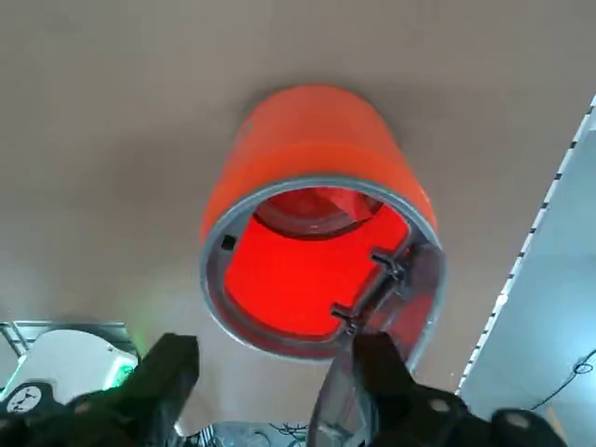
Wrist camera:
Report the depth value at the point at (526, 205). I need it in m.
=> Approx. 0.446 m.
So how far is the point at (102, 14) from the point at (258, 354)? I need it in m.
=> Approx. 0.504 m.
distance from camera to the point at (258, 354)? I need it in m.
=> Approx. 0.601 m.
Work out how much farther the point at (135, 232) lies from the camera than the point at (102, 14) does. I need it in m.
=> Approx. 0.133 m.
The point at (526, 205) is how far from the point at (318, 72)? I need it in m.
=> Approx. 0.305 m.
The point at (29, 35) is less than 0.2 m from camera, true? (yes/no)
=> No.
